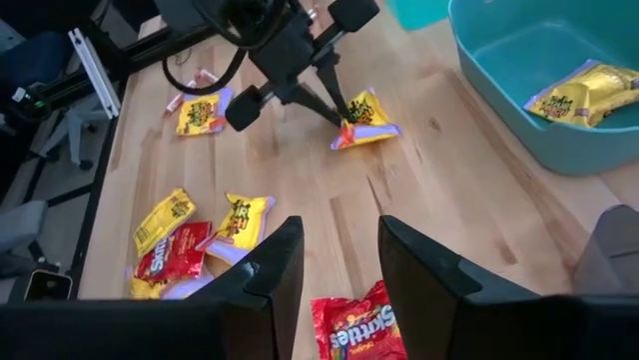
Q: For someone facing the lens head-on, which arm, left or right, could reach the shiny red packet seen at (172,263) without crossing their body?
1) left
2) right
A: 2
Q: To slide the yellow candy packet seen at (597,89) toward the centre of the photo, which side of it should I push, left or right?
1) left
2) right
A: 2
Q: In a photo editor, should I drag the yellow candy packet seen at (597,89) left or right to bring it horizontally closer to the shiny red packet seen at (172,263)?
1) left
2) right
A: 1
